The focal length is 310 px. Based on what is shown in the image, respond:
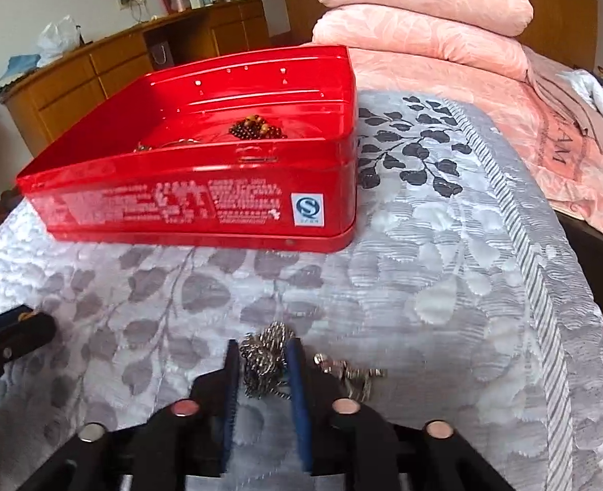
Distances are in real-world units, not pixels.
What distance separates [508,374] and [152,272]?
196 mm

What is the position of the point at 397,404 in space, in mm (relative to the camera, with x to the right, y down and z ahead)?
(40, 61, 108)

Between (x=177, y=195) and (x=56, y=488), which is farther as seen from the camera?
(x=177, y=195)

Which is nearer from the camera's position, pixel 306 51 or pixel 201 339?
pixel 201 339

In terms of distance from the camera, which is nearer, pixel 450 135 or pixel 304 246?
pixel 304 246

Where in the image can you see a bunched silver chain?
[266, 361]

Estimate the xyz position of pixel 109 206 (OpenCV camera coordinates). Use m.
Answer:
(-0.115, -0.026, 0.162)

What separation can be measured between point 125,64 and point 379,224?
179.0 centimetres

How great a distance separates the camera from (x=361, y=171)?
21.8cm

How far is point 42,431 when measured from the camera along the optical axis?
95mm

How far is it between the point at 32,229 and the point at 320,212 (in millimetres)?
283

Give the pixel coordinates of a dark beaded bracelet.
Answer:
[256, 127]

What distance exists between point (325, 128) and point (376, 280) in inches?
6.85

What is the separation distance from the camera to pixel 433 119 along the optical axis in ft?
0.915

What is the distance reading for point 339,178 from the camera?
0.134 meters

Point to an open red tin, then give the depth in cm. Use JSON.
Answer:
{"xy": [213, 207], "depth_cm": 15.3}

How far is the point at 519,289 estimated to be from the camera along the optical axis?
0.452ft

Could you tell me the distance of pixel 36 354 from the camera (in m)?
0.128

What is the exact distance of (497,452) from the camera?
0.085m

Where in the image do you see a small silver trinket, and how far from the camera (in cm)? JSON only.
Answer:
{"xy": [352, 371], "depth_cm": 11.8}

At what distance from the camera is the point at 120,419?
0.106 m
